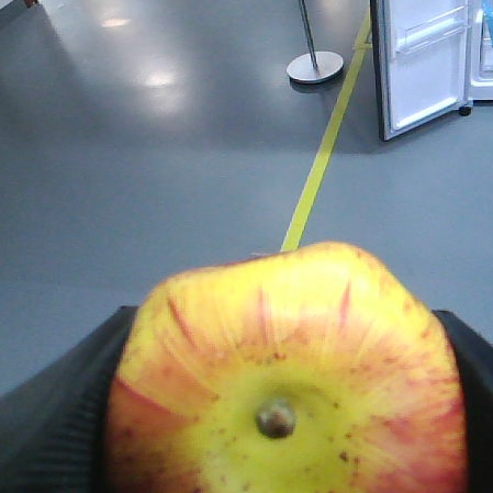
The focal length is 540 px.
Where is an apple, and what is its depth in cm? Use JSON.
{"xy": [293, 372], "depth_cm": 9.2}
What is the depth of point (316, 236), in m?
1.782
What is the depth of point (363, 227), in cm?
177.9
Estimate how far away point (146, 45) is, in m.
3.247
